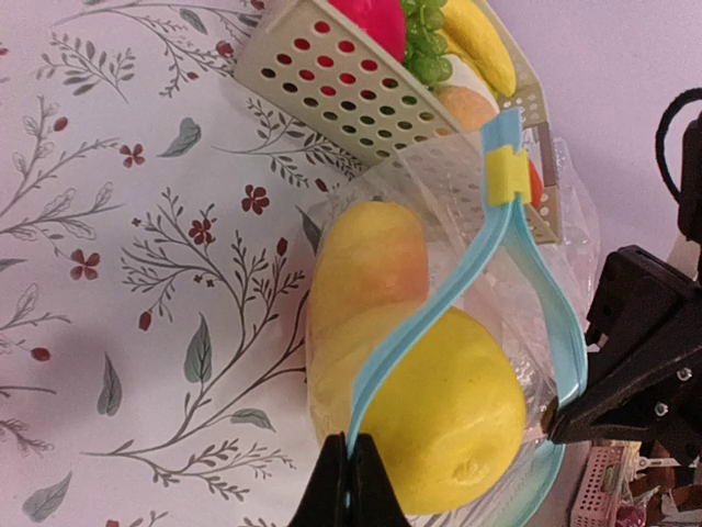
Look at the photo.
How far is pixel 121,451 from me, looking through this camera?
It's about 0.127 m away.

Say the depth of pixel 134,209.
Looks like 0.148 m.

I'd like the distance from the camera to pixel 348,83.
About 0.176 m.

between pixel 383,280 and pixel 236,230 which is further from camera
Pixel 236,230 is more distant.

Pixel 80,423 is it farther from camera than pixel 496,186?
yes

what is distance between pixel 236,230 and pixel 383,280
0.080 m

